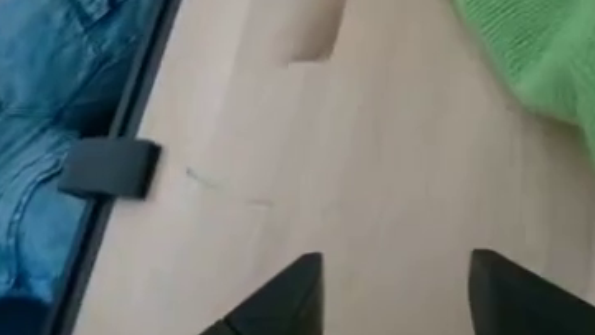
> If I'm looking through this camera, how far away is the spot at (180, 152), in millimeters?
Estimated at 227 mm.
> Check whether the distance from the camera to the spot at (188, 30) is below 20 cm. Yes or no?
No.
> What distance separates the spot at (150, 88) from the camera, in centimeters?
Approximately 25.0 cm.
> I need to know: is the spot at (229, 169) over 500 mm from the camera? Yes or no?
No.
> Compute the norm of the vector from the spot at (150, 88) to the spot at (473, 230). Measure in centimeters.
Somewhere around 16.3 cm.
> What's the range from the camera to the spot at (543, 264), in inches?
It's roughly 5.4 in from the lens.
